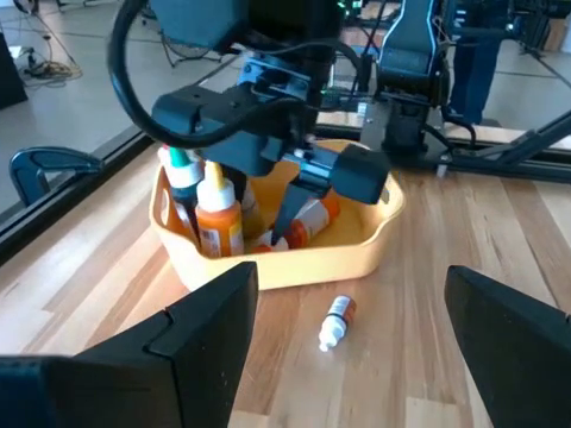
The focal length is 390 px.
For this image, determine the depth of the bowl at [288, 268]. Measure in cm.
31.4
